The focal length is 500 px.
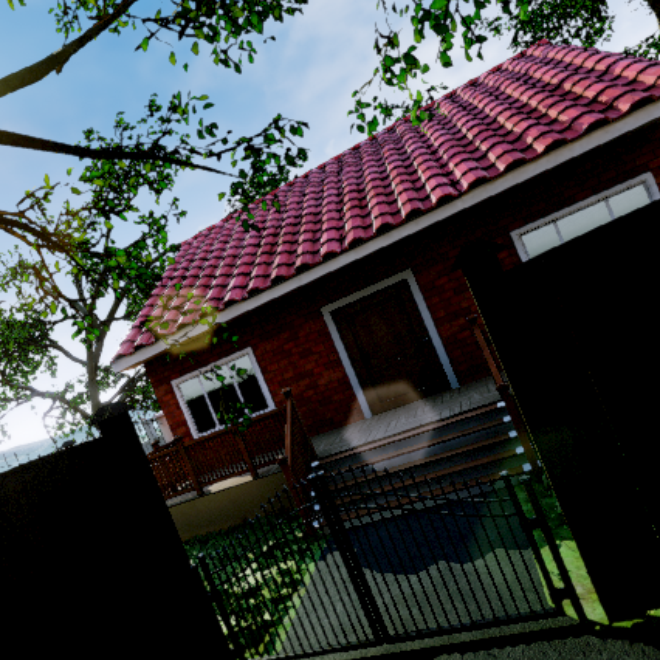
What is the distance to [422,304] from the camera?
29.4 ft

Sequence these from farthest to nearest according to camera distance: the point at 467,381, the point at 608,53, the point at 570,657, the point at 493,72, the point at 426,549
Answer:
1. the point at 493,72
2. the point at 608,53
3. the point at 467,381
4. the point at 426,549
5. the point at 570,657

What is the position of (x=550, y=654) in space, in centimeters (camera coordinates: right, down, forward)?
(143, 215, 329)

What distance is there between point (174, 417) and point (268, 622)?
6242mm

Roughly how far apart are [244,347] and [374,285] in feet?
9.27

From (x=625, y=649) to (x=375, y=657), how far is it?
5.59 feet

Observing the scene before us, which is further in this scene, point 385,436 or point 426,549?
point 385,436

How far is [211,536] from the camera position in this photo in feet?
26.2

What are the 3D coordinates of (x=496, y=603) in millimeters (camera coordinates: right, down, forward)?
(1300, 2192, 3964)

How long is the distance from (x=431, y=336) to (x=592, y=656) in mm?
6082

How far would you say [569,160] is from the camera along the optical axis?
26.2 ft

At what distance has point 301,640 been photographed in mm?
4332

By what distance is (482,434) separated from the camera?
21.5 feet

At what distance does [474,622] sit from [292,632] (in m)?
1.79

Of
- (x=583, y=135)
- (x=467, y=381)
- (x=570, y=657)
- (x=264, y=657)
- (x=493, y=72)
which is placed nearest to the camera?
(x=570, y=657)

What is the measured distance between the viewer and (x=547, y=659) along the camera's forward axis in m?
3.26

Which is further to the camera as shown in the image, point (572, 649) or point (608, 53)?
point (608, 53)

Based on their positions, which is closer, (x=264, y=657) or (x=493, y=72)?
(x=264, y=657)

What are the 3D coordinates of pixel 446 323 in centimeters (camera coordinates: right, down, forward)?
(196, -6, 893)

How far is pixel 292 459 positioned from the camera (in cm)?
675

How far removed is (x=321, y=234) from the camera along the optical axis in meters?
9.54

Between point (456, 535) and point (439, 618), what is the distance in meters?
1.29

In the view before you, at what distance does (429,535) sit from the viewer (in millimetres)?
5400
